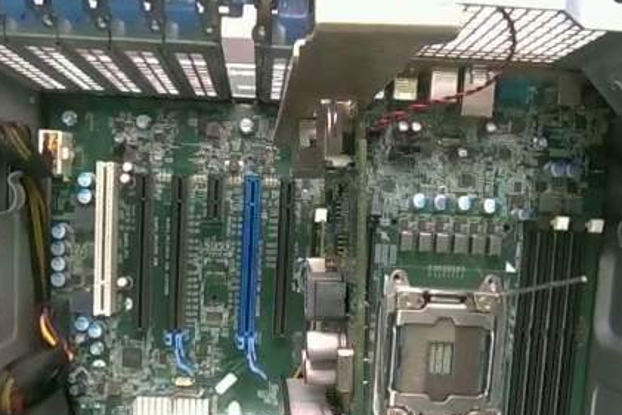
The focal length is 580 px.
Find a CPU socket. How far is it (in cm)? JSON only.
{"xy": [441, 335], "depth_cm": 34.3}
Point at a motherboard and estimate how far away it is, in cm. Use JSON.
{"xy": [216, 269], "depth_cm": 33.8}
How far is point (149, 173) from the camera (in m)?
0.33
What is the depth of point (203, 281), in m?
0.34
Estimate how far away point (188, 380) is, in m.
0.34
